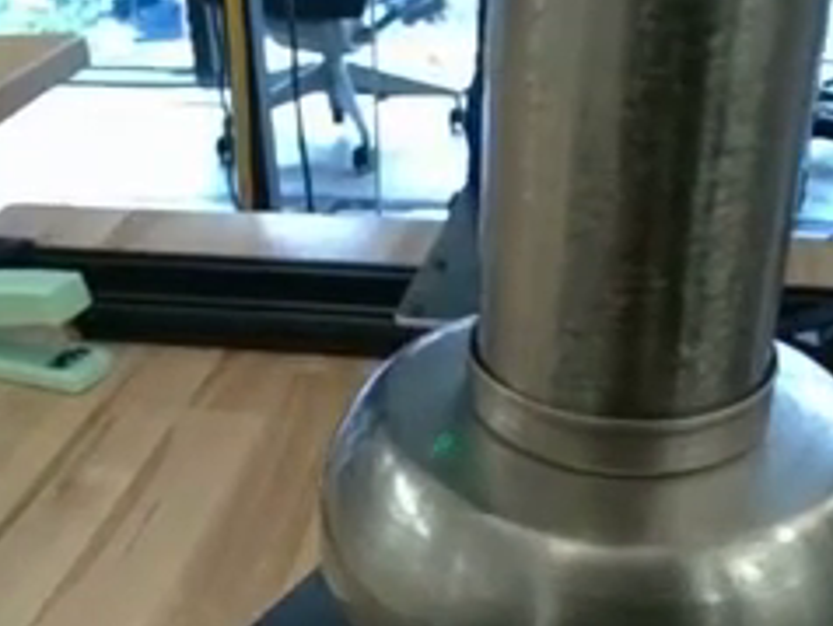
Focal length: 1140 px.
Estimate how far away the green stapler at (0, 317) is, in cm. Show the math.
True span ≈ 5.7 cm
Endpoints: (0, 271), (0, 379)
Apparent span = 379 - 271 = 108 px
Depth = focal length · true span / apparent span = 1140 · 5.7 / 108 = 60.2 cm
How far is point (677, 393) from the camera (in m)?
0.068
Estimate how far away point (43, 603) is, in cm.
45.2
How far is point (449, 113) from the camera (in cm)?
281.3
